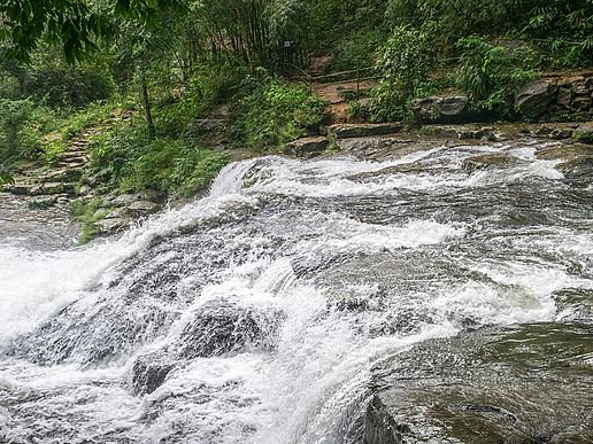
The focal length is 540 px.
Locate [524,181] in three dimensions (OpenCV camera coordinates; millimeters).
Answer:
(3082, -542, 7266)

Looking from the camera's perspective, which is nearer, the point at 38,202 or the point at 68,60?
the point at 68,60

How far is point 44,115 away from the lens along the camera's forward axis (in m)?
16.7

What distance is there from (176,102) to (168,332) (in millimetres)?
9937

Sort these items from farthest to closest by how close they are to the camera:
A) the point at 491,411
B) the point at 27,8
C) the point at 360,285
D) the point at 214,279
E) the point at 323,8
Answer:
the point at 323,8 > the point at 214,279 > the point at 360,285 > the point at 491,411 > the point at 27,8

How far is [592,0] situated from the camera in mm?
10297

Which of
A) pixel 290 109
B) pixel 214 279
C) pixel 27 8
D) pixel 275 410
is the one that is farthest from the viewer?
pixel 290 109

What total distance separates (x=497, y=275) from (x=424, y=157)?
488 centimetres

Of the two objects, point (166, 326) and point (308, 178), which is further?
point (308, 178)

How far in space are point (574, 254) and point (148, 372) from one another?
3864mm

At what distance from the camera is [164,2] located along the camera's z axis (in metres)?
2.63

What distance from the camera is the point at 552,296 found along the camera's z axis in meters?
4.10

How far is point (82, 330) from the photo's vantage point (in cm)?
549

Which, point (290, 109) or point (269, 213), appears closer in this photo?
point (269, 213)

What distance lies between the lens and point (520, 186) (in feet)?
23.3

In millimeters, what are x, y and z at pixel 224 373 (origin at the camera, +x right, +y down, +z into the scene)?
(-570, 1203, 4258)

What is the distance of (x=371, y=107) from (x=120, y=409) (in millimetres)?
8501

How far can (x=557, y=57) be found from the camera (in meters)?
10.7

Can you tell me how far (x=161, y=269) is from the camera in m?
6.17

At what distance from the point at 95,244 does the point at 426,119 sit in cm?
668

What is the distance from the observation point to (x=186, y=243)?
6.74 meters

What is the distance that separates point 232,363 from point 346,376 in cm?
121

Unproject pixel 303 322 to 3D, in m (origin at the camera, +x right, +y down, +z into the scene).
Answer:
(0.06, 0.83, 4.43)
